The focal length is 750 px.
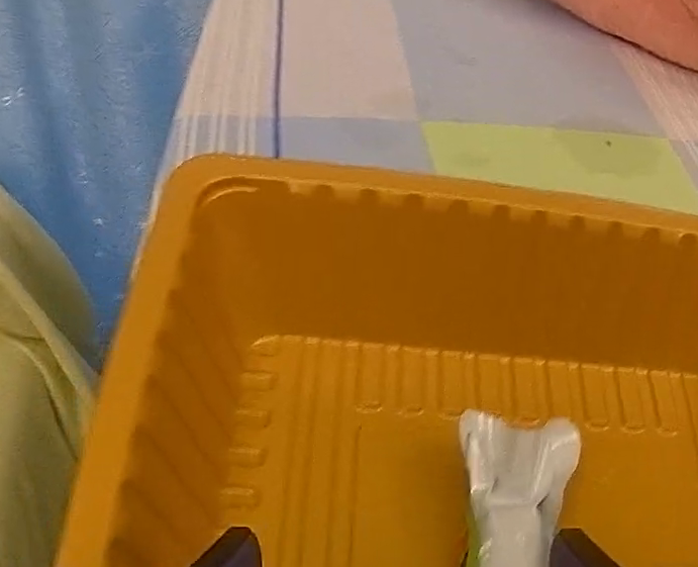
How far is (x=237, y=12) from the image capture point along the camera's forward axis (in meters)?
0.465

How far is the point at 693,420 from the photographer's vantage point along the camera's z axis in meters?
0.281

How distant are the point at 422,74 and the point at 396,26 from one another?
5.9cm

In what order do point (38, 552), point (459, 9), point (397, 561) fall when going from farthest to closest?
point (38, 552)
point (459, 9)
point (397, 561)

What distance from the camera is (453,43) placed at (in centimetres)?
45.8

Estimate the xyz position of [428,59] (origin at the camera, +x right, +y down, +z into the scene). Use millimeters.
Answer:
(46, -137, 442)

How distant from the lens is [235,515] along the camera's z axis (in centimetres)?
24.2

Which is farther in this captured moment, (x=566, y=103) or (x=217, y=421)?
(x=566, y=103)

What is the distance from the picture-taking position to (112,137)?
2.544 ft

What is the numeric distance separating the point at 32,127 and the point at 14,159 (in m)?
0.044

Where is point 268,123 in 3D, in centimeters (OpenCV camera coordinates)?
(-4.2, -8.3, 38.3)

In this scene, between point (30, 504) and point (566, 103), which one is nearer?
point (566, 103)

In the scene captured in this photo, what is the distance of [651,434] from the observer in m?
0.276

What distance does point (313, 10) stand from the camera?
0.474 m

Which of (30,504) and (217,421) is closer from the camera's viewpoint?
(217,421)

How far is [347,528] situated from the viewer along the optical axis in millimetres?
243

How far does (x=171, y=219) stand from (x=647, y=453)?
0.196 m

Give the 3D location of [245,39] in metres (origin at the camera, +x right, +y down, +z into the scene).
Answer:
(-0.064, -0.149, 0.441)

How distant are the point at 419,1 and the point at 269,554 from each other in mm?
393

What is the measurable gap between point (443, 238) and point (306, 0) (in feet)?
0.929

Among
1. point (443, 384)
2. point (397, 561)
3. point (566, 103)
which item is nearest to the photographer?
point (397, 561)

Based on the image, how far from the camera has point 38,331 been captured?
70.3cm

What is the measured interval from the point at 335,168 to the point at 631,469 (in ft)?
0.514
